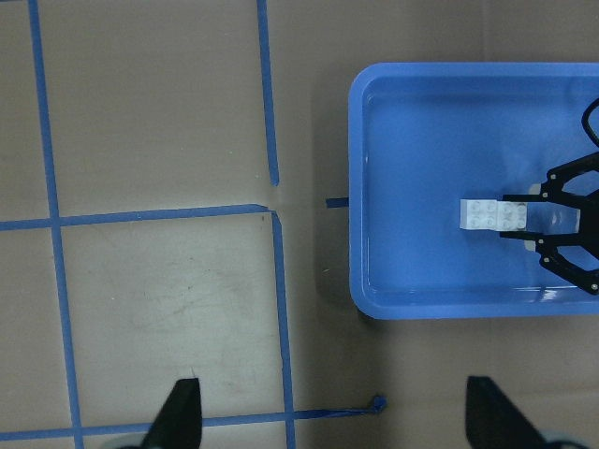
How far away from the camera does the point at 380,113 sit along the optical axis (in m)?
0.473

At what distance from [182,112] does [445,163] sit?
293 millimetres

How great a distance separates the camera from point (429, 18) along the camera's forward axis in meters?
0.469

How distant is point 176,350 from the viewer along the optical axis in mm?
489

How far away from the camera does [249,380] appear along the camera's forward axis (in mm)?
494

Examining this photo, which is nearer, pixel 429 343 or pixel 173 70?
pixel 173 70

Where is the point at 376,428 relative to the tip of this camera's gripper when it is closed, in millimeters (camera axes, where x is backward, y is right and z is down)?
(-342, 73, 180)

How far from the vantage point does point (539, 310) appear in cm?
46.3

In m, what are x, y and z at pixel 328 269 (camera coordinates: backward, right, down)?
(-0.487, 0.029, 0.052)

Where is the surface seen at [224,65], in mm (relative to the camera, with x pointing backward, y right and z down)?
(-467, -86, -172)

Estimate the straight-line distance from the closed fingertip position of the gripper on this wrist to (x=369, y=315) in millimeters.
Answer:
309

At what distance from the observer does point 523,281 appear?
1.613 feet

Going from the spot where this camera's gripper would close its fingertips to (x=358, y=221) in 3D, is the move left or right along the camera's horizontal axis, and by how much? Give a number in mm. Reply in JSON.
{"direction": "right", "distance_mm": 46}

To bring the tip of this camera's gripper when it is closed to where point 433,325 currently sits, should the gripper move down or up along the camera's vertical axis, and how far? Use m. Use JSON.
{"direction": "down", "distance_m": 0.057}

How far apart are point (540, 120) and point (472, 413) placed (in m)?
0.434

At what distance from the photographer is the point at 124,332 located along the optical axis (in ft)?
1.595

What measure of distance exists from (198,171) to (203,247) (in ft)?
0.275

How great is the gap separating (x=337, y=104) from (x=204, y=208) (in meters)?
0.185

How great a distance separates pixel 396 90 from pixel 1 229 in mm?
458

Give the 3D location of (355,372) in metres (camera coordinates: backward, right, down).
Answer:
(-0.497, 0.059, 0.171)

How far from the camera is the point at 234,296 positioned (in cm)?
48.7

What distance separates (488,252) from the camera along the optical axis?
0.489 meters

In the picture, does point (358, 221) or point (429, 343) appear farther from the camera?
point (429, 343)

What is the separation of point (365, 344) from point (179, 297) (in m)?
0.217

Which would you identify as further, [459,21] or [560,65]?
[459,21]
